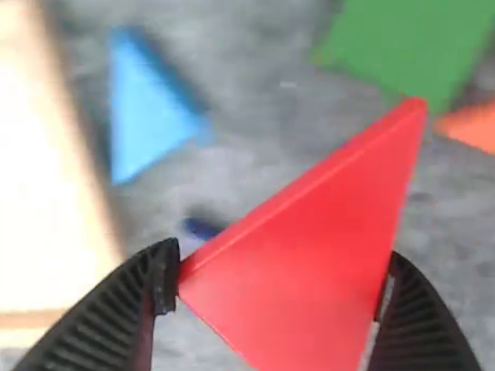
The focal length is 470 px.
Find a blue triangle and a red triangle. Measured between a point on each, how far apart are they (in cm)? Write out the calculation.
Blue triangle: pixel (156, 116), depth ≈ 14.1 cm
Red triangle: pixel (286, 282), depth ≈ 12.0 cm
Gap in the image plane ≈ 5.8 cm
Depth gap = 14.1 - 12.0 = 2.1 cm
Distance = √(gap in the image plane² + depth gap²) = √(5.8² + 2.1²) = 6.2 cm
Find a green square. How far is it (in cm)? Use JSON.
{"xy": [415, 23], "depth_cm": 12.6}
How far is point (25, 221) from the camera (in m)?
0.165
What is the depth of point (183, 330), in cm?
19.2
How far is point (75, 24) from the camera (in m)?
0.137
